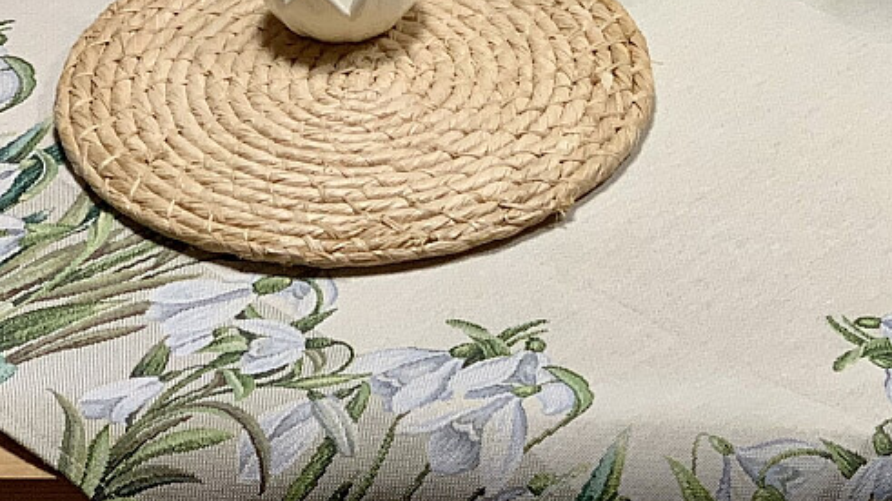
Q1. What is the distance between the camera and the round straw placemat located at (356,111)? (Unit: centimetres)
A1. The estimated depth of the round straw placemat located at (356,111) from the camera is 138.6cm.

